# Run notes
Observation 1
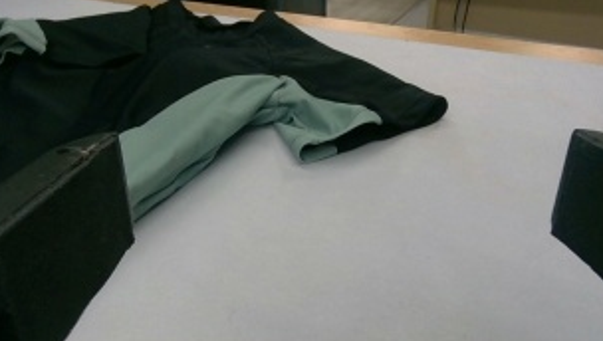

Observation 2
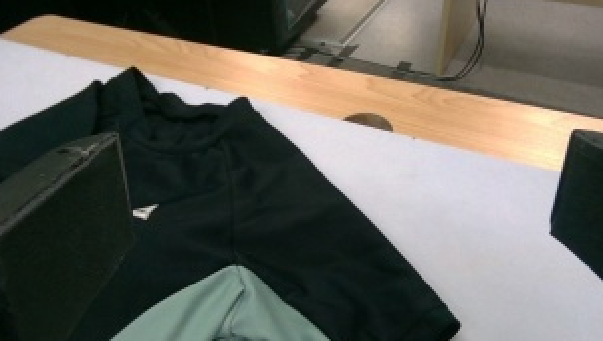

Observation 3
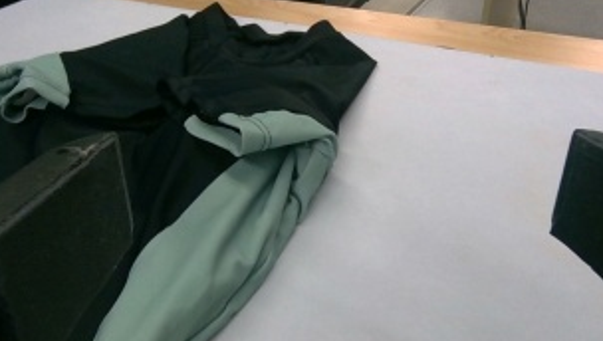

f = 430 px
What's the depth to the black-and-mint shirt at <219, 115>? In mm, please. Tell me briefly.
227 millimeters.
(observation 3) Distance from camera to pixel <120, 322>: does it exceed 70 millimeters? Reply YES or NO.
YES
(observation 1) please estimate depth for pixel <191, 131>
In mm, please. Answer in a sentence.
It's about 242 millimeters away.
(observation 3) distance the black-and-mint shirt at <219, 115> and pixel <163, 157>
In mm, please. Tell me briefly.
Around 45 millimeters, point to point.
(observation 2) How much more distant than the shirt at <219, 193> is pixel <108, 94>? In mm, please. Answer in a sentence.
Pixel <108, 94> sits 108 millimeters further back.
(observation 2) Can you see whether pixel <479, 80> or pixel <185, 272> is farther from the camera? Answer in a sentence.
Pixel <479, 80> lies farther out.
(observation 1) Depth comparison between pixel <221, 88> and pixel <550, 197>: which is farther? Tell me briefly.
Pixel <221, 88>, I'd say.
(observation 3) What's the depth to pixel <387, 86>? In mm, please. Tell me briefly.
Depth: 331 millimeters.
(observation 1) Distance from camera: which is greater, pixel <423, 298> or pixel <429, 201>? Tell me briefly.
Farther: pixel <429, 201>
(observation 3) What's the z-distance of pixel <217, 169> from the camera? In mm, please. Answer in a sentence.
It's 230 millimeters away.
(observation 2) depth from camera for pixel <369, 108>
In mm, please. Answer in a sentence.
The depth is 405 millimeters.
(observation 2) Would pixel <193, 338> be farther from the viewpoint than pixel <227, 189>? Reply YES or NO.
NO
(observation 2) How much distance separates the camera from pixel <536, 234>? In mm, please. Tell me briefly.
Depth: 263 millimeters.
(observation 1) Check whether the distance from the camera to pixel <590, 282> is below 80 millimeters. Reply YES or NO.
NO
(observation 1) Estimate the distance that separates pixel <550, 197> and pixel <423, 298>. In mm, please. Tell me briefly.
Roughly 101 millimeters in a straight line.
